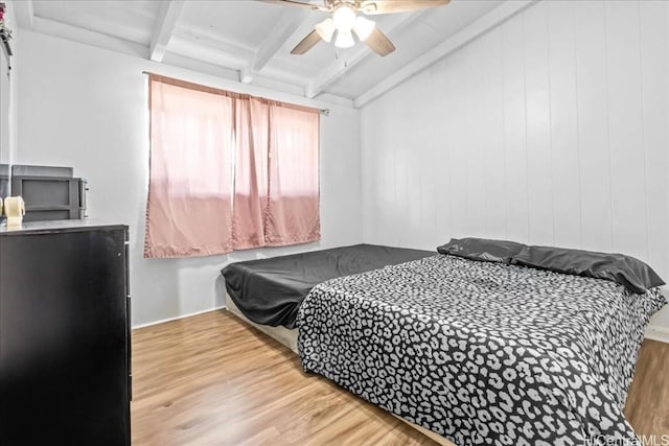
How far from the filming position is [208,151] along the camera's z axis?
3.16m

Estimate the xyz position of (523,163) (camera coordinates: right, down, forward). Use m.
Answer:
(1.82, -0.58, 3.02)

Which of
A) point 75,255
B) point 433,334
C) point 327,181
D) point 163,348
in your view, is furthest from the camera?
point 327,181

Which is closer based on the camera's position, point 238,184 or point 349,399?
point 349,399

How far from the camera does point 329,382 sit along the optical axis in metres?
1.93

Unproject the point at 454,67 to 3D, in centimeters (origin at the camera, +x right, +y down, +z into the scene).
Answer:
(134, -175, 350)

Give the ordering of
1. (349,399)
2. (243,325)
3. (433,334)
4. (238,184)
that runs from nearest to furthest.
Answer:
(433,334) → (349,399) → (243,325) → (238,184)

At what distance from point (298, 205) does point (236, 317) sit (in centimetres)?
150

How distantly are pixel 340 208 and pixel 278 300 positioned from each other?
2272mm

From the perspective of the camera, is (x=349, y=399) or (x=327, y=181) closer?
(x=349, y=399)

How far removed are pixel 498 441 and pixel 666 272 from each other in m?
2.22

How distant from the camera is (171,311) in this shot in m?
3.02

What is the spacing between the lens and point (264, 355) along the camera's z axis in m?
2.29

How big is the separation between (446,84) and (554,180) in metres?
1.58

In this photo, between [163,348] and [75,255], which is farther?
[163,348]

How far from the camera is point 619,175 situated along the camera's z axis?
2496 millimetres

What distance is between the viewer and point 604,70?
2.53m

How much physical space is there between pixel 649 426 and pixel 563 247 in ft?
5.37

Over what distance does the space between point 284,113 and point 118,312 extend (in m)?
3.03

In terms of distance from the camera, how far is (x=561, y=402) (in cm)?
106

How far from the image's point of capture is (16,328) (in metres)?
0.96

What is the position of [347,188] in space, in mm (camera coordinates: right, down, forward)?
(189, -499, 4523)

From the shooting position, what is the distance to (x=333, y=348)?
1.91 meters
